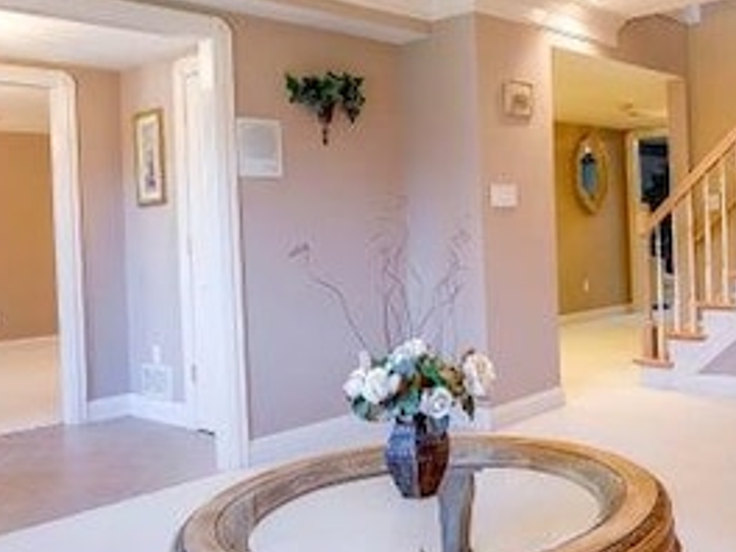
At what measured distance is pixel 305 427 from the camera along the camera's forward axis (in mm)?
4645

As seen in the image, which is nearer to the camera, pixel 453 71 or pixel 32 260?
pixel 453 71

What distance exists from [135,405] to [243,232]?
2056mm

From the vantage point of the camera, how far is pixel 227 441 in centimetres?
439

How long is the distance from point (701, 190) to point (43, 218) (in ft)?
23.0

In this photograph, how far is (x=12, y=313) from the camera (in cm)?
966

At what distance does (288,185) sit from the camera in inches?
178

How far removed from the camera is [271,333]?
4495 mm

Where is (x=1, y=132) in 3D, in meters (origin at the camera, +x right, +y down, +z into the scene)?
(-3.60, -1.50, 9.51)

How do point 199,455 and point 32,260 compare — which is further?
point 32,260

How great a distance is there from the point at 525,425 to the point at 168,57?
3089mm

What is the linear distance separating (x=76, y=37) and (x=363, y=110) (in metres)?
1.59

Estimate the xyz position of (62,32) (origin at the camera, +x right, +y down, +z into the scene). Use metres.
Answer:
(-1.57, -1.31, 4.86)

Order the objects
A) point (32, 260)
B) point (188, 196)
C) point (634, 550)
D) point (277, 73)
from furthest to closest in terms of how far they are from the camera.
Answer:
point (32, 260) > point (188, 196) > point (277, 73) > point (634, 550)

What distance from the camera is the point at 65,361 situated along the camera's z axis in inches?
227

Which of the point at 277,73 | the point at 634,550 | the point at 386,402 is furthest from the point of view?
the point at 277,73

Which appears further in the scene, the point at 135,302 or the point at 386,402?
the point at 135,302

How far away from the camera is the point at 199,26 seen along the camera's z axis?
4.20 m

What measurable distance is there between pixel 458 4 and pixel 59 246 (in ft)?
9.59

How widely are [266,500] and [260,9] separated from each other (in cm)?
278

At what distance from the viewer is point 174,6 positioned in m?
4.11

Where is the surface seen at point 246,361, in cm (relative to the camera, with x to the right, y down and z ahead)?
(-55, 40, 440)

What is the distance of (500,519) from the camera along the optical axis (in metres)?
2.08
